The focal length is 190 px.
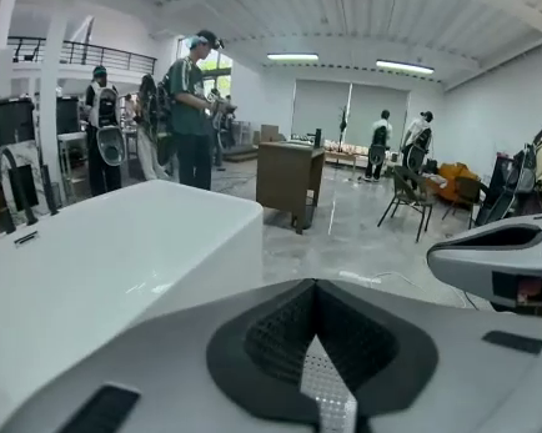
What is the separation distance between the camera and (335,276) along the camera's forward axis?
1186 millimetres

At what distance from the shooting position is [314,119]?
14.079 ft

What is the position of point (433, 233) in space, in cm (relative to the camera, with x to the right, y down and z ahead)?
(173.7, 25.6, 158.1)

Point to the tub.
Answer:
(80,270)

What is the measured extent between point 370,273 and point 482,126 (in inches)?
136.60

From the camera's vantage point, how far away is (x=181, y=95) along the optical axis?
1.277 m

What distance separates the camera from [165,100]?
134.9 cm

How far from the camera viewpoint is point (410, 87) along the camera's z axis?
3.005m

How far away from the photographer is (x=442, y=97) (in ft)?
8.928

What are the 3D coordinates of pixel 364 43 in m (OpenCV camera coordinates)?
(1.527, -3.123, 2.235)

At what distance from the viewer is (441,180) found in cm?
243.8

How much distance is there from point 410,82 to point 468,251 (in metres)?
5.231

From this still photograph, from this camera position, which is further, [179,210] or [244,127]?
[244,127]

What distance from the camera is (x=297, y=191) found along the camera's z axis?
4.949 feet

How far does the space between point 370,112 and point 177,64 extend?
4250 millimetres

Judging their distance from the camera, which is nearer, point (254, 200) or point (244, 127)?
point (254, 200)

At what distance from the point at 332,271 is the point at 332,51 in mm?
4136

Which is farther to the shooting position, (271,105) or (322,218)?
(271,105)
